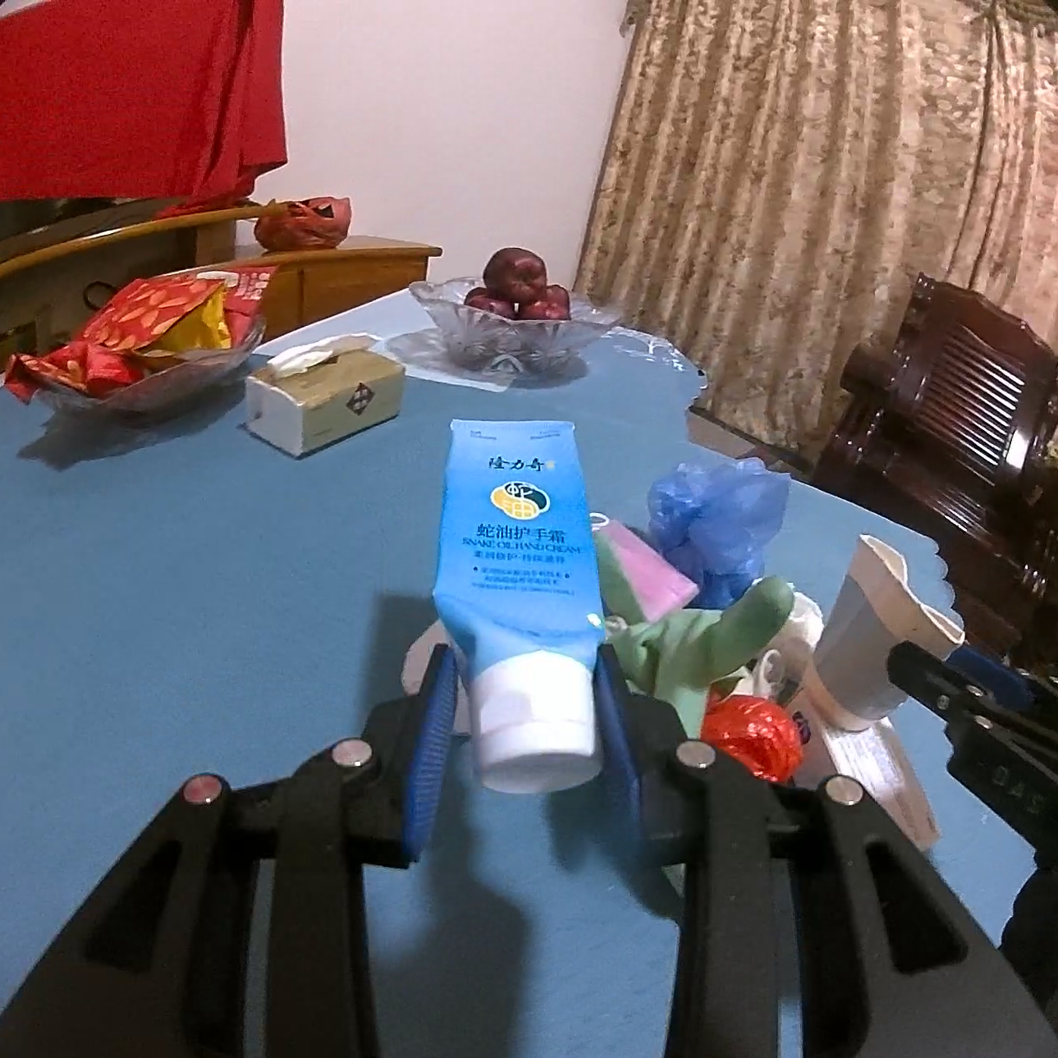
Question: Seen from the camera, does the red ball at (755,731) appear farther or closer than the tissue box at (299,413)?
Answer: closer

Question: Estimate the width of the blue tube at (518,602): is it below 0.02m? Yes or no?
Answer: no

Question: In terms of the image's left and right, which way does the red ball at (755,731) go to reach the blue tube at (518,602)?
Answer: left

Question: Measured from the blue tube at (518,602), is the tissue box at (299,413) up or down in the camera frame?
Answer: up

